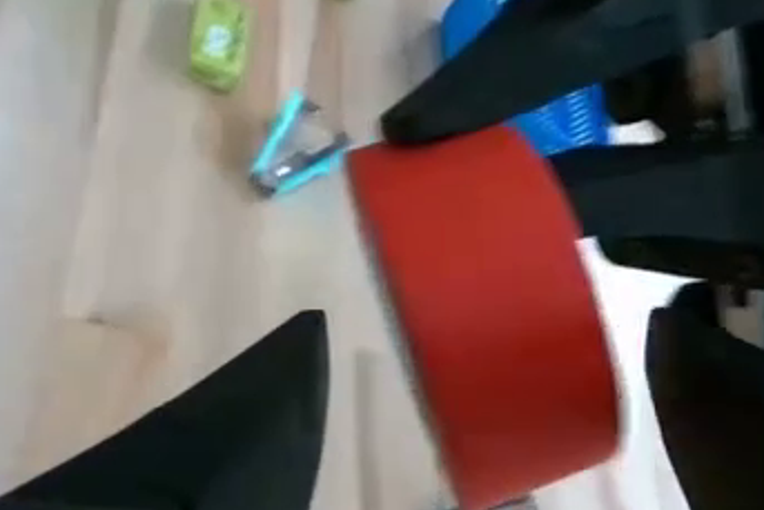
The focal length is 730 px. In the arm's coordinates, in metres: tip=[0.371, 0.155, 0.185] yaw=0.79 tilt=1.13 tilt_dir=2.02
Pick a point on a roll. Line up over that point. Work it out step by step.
Roll: pixel (486, 330)
Spot straight below the gripper: (507, 352)
Gap right in the image ≈ -0.009 m
Gap up in the image ≈ -0.002 m
Image right, in the arm's axes = (cos(yaw), sin(yaw)) = (cos(0.79), sin(0.79)) = (0.704, 0.710)
Image up, in the arm's axes = (-sin(yaw), cos(yaw)) = (-0.710, 0.704)
Move = gap right * image right + gap up * image up = -0.009 * (0.704, 0.710) + (-0.002) * (-0.710, 0.704) = (-0.005, -0.008) m
New position = tip + move = (0.371, 0.155) + (-0.005, -0.008) = (0.366, 0.147) m
Length of the move = sqrt((-0.005)^2 + (-0.008)^2) = 0.009 m
Lined up before moving (within 0.02 m)? 0.009 < 0.02, so yes
